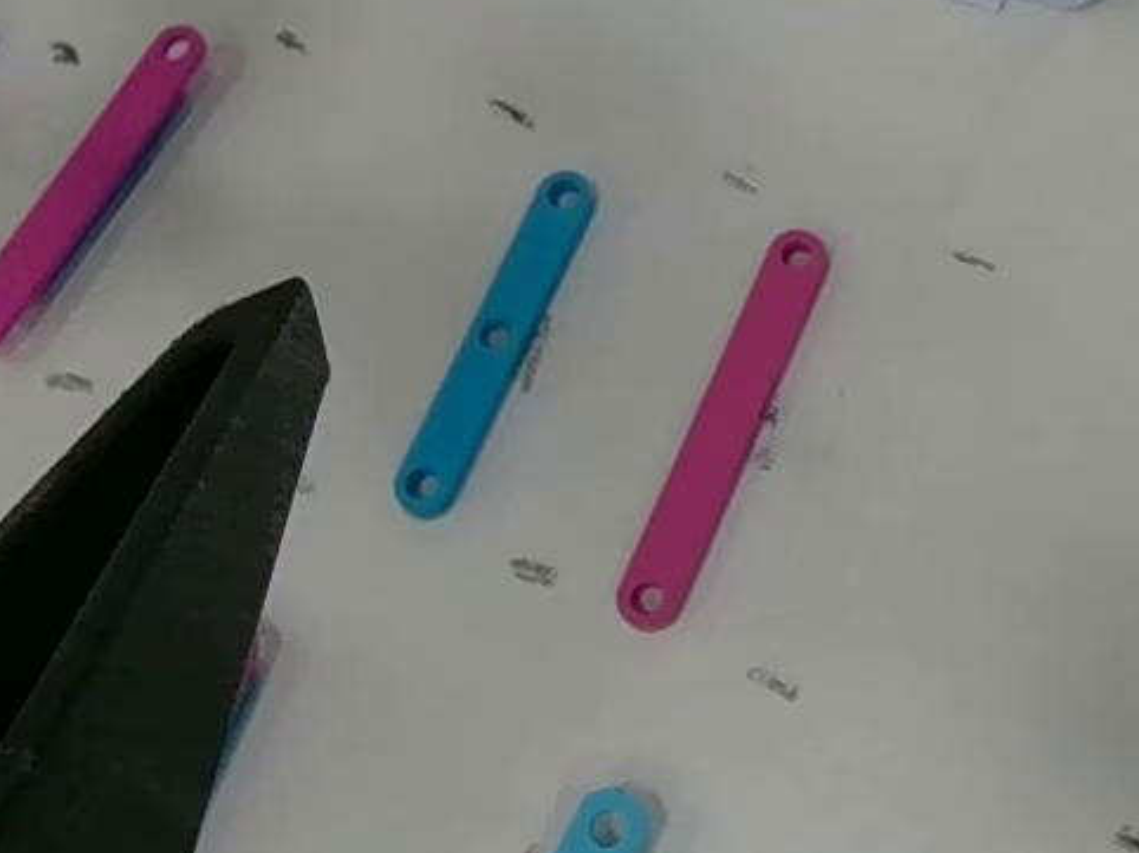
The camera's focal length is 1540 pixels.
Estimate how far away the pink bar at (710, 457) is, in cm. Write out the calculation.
Actual span ≈ 12.9 cm
Opposite edges: (638, 628), (807, 233)
Span in the image = √((807 - 638)² + (628 - 233)²) = 430 px
Distance from the camera = focal length × actual span / span in the image = 1540 × 12.9 / 430 = 46.2 cm
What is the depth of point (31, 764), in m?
0.085
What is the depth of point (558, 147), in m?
0.500
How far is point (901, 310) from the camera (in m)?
0.459
